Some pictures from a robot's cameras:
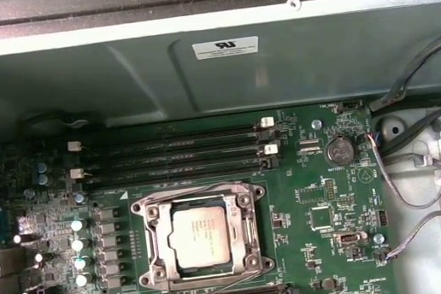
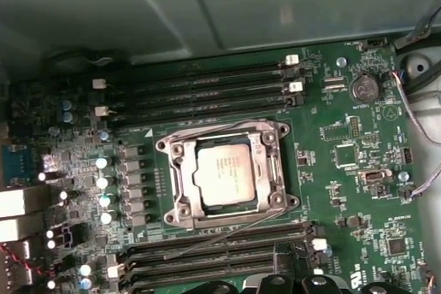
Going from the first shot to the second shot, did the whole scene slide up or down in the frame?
Up
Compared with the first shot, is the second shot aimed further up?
No
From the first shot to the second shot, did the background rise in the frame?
Yes
